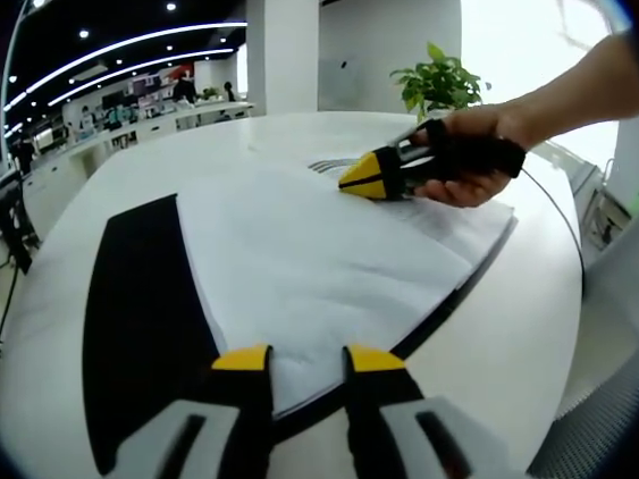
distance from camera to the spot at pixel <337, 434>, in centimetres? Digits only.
8.6
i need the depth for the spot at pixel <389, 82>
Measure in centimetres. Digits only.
240.8
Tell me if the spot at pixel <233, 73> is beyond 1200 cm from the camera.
No
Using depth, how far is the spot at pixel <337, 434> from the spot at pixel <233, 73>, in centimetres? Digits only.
739.5
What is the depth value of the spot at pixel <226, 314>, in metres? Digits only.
0.139
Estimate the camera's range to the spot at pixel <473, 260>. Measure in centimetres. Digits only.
17.5
